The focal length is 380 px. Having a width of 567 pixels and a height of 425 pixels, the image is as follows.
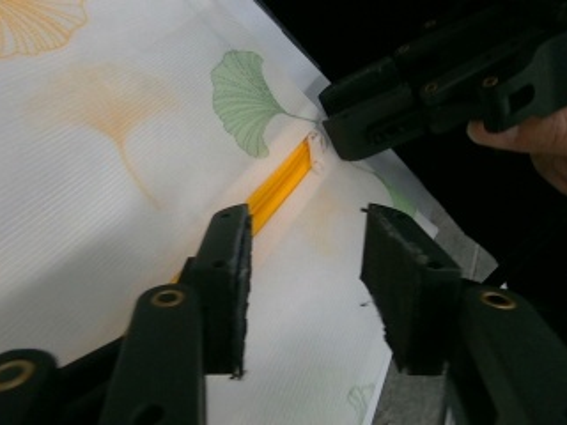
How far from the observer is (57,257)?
109 mm

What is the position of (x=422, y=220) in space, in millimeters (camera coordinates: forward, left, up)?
(228, -82, -5)

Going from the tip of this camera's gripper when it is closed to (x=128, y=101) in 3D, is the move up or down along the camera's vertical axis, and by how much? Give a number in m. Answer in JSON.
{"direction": "up", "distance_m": 0.048}

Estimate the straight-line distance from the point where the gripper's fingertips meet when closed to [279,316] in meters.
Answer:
0.047

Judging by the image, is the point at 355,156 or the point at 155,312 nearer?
the point at 155,312

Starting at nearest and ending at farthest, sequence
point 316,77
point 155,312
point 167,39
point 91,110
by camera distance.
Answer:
point 155,312 < point 91,110 < point 167,39 < point 316,77

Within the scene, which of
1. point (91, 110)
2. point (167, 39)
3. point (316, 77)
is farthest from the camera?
point (316, 77)

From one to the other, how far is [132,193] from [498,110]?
0.139 metres

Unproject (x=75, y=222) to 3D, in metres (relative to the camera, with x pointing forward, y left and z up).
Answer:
(0.115, 0.064, -0.003)

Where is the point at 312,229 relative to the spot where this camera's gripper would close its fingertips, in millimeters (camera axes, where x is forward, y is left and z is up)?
(60, -6, -1)

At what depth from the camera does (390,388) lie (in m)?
0.164

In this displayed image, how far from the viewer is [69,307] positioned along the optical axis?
0.106 meters

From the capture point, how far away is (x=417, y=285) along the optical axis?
2.97 inches

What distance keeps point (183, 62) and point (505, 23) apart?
0.141 metres

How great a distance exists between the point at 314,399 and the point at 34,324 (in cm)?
9.6

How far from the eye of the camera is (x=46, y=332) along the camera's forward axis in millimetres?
101

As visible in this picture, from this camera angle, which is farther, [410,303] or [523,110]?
[523,110]

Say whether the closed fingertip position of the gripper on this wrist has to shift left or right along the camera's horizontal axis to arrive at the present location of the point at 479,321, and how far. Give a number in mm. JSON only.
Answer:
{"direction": "right", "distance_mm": 26}

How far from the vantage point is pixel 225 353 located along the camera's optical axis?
0.074 m

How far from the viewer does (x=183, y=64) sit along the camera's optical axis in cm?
16.5

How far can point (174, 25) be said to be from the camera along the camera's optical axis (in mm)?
171

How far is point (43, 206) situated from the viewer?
0.367 feet

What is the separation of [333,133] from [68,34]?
0.121 metres

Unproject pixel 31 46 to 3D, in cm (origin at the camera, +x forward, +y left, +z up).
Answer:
(12.8, 8.7, 5.7)

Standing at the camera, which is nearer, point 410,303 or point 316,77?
point 410,303

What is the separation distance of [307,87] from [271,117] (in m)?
0.040

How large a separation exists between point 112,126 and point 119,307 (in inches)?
2.52
